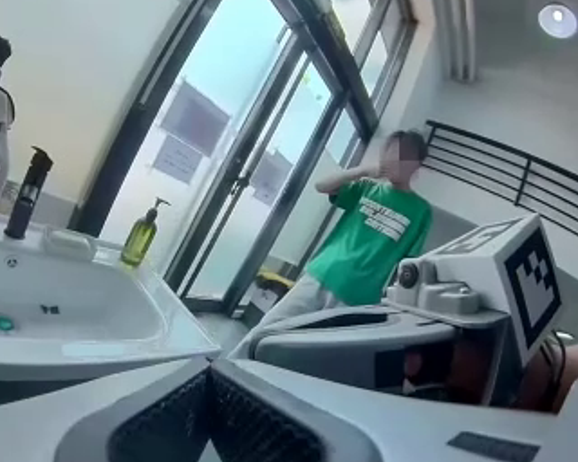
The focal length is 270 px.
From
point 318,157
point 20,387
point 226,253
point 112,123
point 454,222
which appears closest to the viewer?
point 20,387

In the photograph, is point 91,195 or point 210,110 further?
point 210,110

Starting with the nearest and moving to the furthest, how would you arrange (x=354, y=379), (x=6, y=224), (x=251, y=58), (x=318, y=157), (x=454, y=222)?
(x=354, y=379) < (x=6, y=224) < (x=251, y=58) < (x=318, y=157) < (x=454, y=222)

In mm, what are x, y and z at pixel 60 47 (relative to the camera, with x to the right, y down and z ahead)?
(-902, -803, 744)

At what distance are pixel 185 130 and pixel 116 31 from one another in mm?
660

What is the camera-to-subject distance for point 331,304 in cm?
143.6

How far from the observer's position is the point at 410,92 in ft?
10.78

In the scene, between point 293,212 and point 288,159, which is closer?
point 288,159

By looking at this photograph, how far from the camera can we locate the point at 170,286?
5.992 ft

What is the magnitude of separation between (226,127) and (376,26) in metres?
2.19

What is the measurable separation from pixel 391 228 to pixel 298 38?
151.0 centimetres

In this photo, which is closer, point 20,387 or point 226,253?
point 20,387

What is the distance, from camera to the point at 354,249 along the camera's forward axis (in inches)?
57.99

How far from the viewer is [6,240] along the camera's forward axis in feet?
1.09

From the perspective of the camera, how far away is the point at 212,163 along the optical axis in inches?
67.84

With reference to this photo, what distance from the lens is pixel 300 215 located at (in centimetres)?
286.4

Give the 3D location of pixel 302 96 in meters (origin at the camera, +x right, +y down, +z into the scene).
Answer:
(0.149, -1.091, 2.145)

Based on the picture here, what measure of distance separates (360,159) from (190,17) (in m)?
2.63

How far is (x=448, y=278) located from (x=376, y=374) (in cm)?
8.7

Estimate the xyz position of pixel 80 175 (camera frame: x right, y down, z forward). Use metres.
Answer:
(-1.004, -0.280, 1.060)

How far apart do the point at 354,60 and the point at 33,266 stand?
2843 millimetres

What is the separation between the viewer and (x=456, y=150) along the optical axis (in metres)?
4.20

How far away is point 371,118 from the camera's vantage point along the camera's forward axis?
312.6cm
